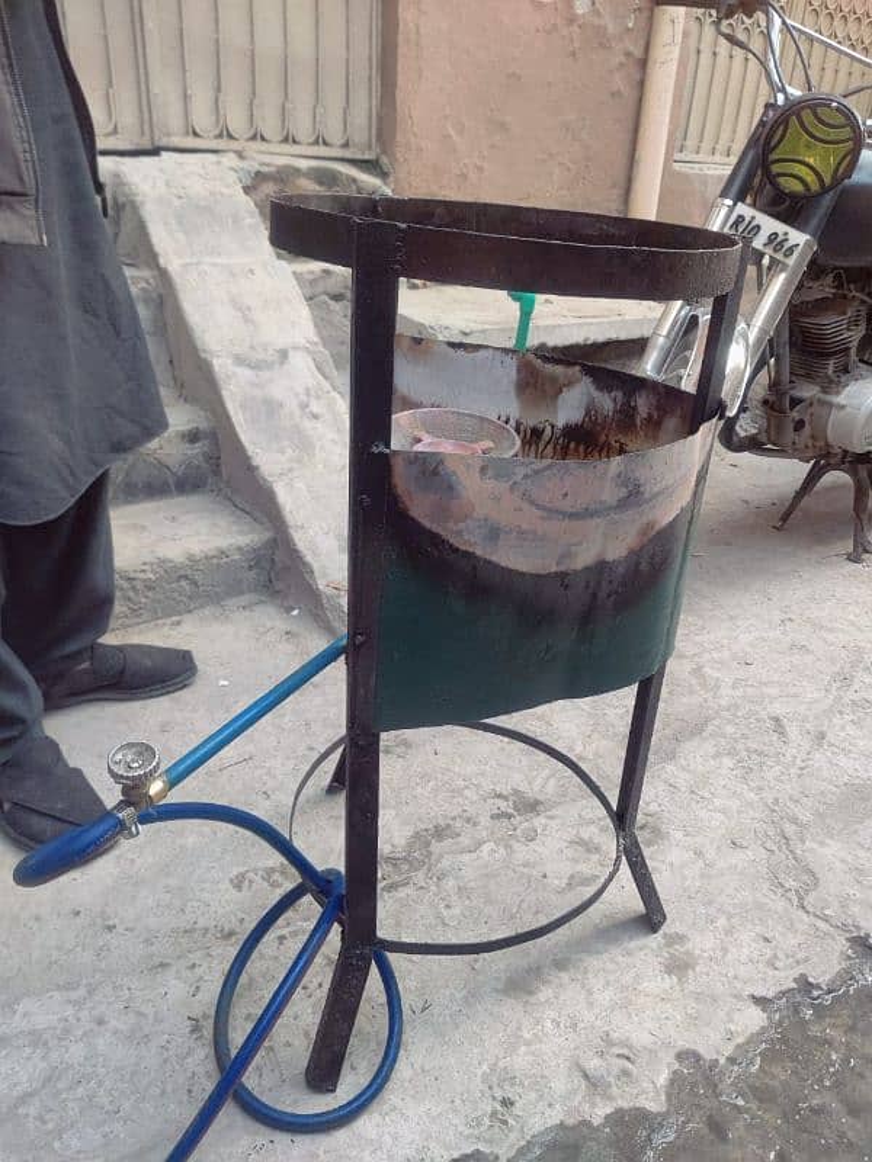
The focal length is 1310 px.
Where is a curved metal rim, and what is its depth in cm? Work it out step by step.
Location: (515, 246)
Edge pixels: (271, 220), (737, 267)
Size in the image = √((737 - 271)² + (267 - 220)²) = 468 px
Actual size ≈ 38.4 cm
Depth = focal length · actual size / size in the image = 1310 · 38.4 / 468 = 107.5 cm
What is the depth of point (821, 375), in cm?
232.0
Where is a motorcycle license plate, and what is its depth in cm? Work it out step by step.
Location: (765, 233)
Edge pixels: (730, 214), (798, 252)
Size in the image = √((798 - 730)² + (252 - 214)²) = 78 px
Actual size ≈ 12.2 cm
Depth = focal length · actual size / size in the image = 1310 · 12.2 / 78 = 204.9 cm
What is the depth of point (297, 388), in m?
2.224
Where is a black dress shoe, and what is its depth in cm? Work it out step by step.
Location: (119, 676)
Edge pixels: (41, 689), (195, 663)
Size in the image = √((195 - 41)² + (689 - 663)²) = 156 px
Actual size ≈ 21.5 cm
Depth = focal length · actual size / size in the image = 1310 · 21.5 / 156 = 180.5 cm
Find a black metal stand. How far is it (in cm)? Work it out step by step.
Location: (374, 334)
Edge pixels: (330, 1090), (519, 211)
Size in the image = √((519 - 330)² + (1090 - 211)²) = 899 px
Actual size ≈ 75.8 cm
Depth = focal length · actual size / size in the image = 1310 · 75.8 / 899 = 110.5 cm
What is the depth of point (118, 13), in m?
2.398
